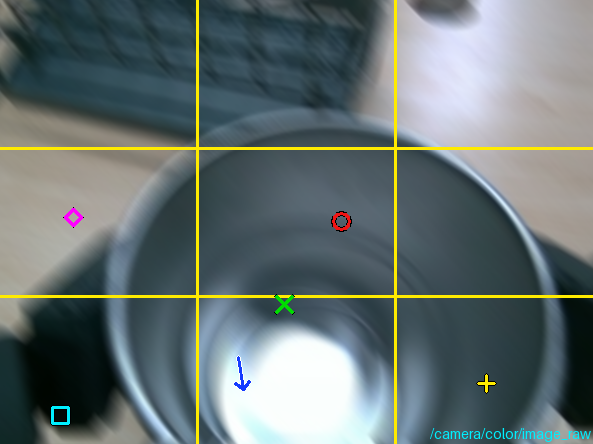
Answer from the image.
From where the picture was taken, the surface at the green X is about 12.0 centimeters away.
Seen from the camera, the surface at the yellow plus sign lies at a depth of 7.7 centimeters.
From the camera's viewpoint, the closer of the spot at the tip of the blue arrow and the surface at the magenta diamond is the spot at the tip of the blue arrow.
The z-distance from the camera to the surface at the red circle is 10.0 centimeters.
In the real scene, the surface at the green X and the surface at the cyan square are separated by 6.5 centimeters, point to point.
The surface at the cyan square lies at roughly 6.8 centimeters from the camera.
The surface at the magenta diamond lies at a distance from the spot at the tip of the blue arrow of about 16.0 centimeters.
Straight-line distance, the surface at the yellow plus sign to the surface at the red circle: 4.6 centimeters.
